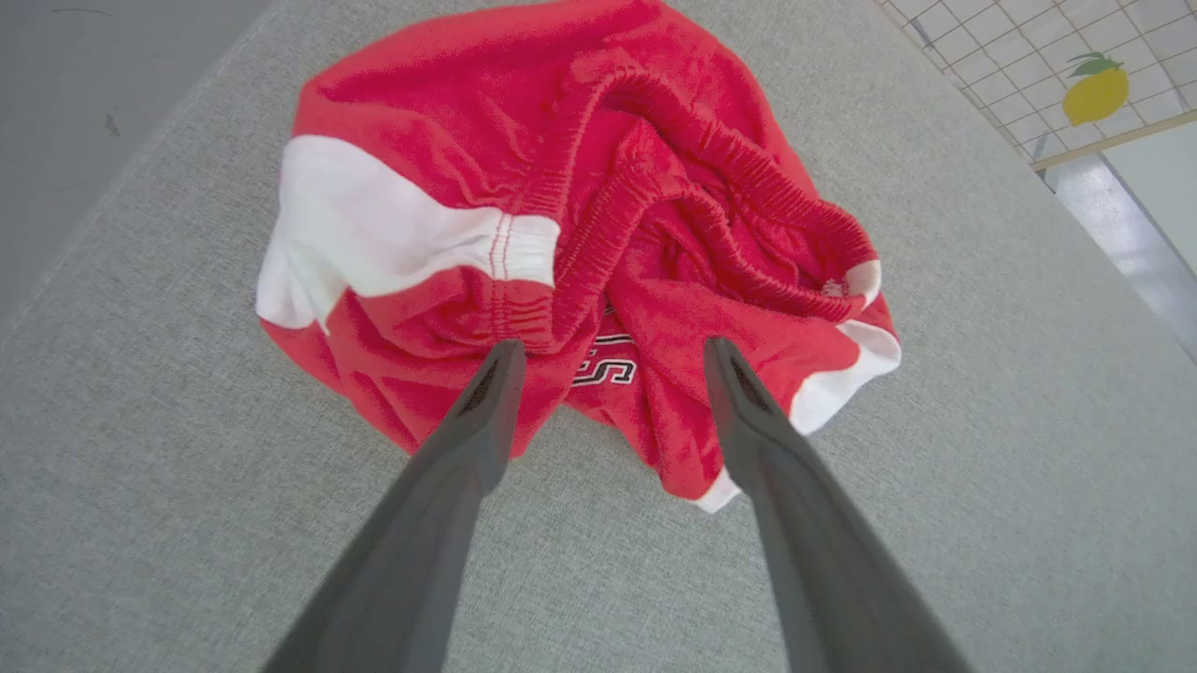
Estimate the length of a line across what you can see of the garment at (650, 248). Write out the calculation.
Real span ~ 20.2 cm
Endpoints: (280, 176), (879, 294)
Span in the image = sqrt((879 - 280)**2 + (294 - 176)**2) = 611 px
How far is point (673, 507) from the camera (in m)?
0.188
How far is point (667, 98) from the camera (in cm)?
15.0
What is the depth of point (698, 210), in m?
0.149
